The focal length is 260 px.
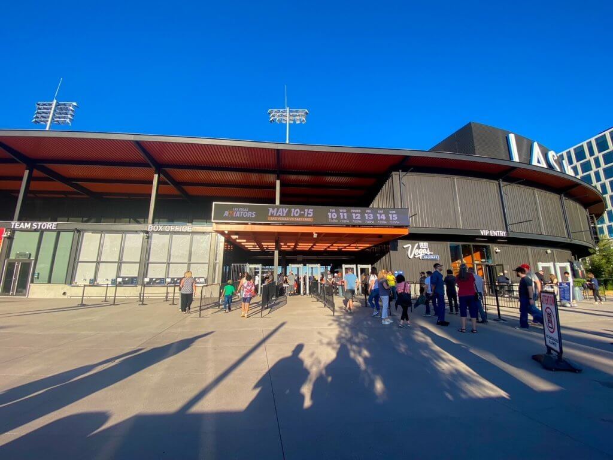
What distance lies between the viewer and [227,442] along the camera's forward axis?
8.40 ft

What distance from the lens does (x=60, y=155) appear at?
59.8 ft

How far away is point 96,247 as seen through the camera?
18516 millimetres

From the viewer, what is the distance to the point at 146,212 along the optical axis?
25.3 m

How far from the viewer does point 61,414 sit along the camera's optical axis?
3.08 metres

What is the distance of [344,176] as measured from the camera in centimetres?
2086

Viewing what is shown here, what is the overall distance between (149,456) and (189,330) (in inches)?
225

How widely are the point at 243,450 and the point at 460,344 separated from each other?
5.52m

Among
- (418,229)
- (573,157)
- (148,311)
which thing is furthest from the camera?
(573,157)

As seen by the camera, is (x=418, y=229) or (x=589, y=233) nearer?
(x=418, y=229)

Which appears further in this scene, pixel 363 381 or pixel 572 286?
pixel 572 286

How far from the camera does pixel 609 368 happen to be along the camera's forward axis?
447cm

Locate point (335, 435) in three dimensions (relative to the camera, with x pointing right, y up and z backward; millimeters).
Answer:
(302, -2141, -2689)

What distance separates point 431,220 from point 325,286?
10874 mm

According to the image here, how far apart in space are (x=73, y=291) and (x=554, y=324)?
23.5 m

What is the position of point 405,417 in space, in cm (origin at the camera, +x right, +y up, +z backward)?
(116, -219, -302)

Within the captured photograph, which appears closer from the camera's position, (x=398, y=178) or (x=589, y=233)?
(x=398, y=178)

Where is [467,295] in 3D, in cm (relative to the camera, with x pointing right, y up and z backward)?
(430, -175, -689)

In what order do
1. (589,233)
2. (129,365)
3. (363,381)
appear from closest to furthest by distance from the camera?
(363,381), (129,365), (589,233)

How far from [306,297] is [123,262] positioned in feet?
43.6

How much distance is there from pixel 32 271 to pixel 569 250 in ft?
144

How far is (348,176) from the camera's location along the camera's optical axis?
68.5ft

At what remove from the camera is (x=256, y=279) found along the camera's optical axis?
18094 mm
